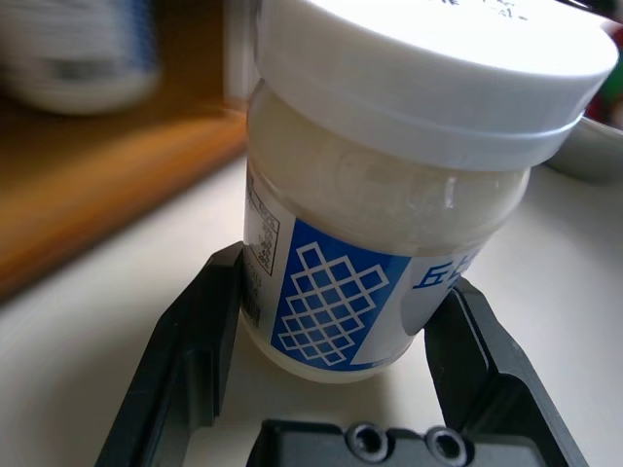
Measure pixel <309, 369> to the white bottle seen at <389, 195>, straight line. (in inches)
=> They're about 2.2 in apart.
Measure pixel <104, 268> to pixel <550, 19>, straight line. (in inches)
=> They're about 5.3 in apart.
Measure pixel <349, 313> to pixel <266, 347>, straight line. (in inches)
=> They're about 1.2 in apart.
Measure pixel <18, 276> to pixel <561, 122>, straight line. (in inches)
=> They're about 5.5 in apart.
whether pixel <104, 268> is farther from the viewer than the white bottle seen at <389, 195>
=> yes
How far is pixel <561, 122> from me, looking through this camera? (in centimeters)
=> Estimated at 5.5 cm.
